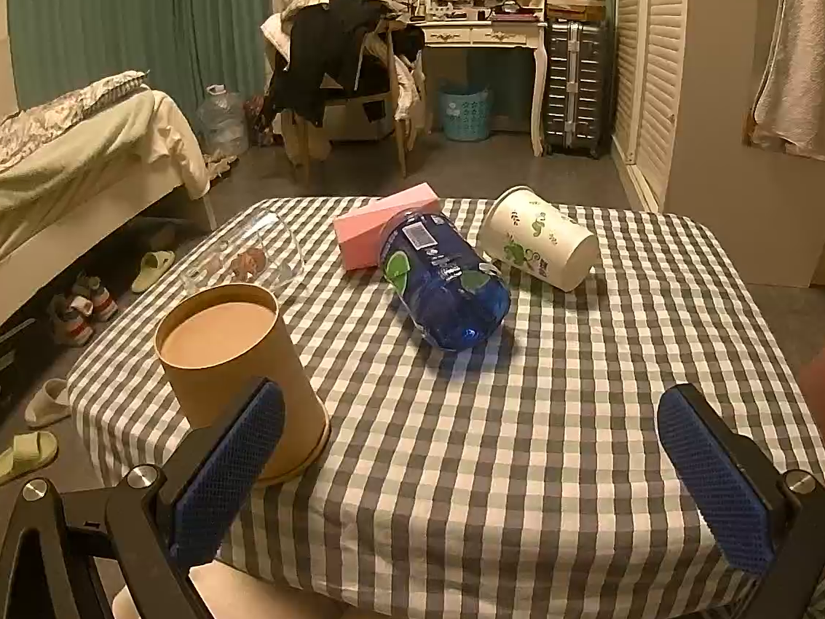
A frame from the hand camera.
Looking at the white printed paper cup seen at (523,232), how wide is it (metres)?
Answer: 0.056 m
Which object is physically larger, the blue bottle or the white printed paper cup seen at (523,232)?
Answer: The blue bottle
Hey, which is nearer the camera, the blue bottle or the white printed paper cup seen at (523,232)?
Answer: The blue bottle
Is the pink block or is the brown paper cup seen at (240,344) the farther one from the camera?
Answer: The pink block
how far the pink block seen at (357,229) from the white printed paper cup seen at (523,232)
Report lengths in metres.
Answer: 0.140 m
